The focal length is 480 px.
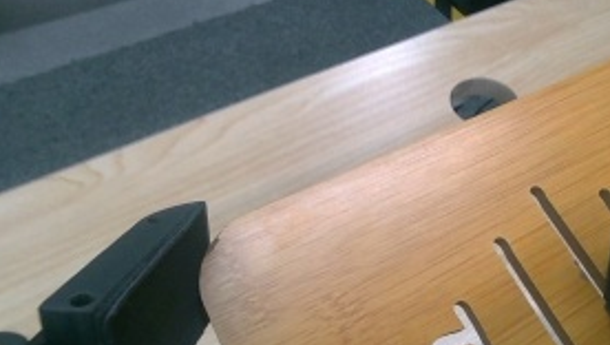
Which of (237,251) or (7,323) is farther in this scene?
(7,323)

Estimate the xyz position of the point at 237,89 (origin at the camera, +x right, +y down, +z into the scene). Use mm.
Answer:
(-161, -202, 1222)

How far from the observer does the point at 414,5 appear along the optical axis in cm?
138.9

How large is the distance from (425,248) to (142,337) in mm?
49

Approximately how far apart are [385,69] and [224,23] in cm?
110.8

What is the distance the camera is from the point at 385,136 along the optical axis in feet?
1.046

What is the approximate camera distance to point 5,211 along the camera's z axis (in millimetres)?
304

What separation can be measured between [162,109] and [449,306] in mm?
1183

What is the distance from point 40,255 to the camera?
0.284 metres

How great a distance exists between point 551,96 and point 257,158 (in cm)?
22.9

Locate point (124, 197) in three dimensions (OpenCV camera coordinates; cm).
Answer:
(-10.8, 1.6, 30.4)

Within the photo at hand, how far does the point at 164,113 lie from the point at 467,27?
92.4 cm

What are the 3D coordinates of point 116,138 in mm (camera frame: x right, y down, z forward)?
(-424, -76, 1151)

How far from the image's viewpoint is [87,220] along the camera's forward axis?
296 mm

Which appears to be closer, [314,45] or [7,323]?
[7,323]

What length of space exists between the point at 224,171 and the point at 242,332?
23.5 cm

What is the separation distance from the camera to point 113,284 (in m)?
0.068

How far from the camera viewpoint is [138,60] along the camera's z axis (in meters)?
1.305

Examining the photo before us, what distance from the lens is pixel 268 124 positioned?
13.08 inches

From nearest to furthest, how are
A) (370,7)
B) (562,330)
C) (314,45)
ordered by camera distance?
(562,330)
(314,45)
(370,7)

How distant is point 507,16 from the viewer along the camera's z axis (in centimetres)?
38.8

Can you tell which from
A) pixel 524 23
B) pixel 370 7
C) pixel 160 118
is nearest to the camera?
pixel 524 23

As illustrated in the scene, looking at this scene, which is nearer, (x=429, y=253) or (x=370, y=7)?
(x=429, y=253)
